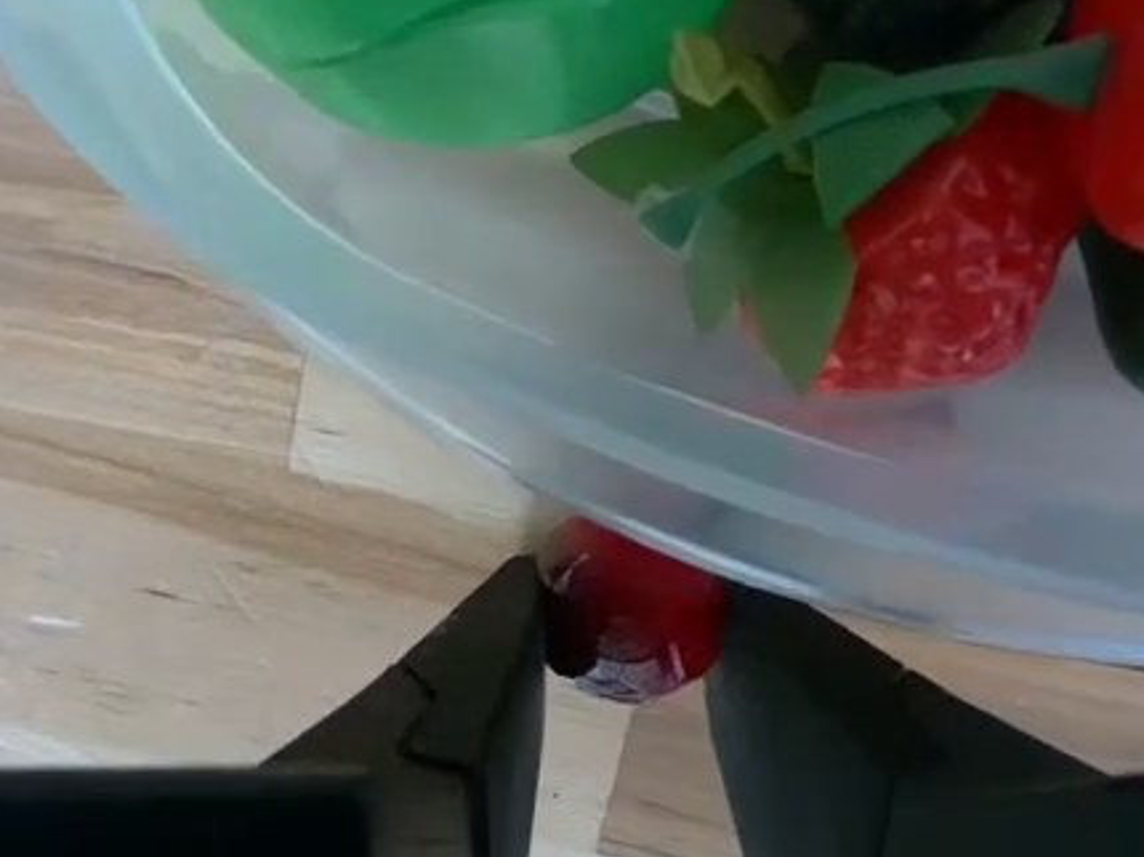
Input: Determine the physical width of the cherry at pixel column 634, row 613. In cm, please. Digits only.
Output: 2.0
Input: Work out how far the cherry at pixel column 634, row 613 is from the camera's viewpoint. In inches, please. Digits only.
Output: 3.7
